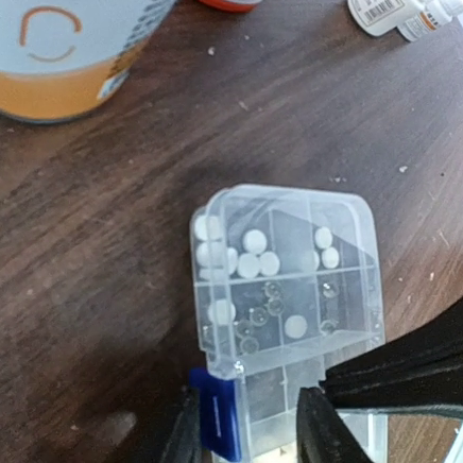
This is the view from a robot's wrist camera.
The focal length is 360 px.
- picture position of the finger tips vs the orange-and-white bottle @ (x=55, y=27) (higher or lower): lower
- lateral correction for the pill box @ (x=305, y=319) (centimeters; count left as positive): -2.0
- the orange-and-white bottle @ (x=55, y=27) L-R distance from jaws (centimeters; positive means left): 3.4
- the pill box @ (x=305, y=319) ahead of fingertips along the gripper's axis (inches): 1.3
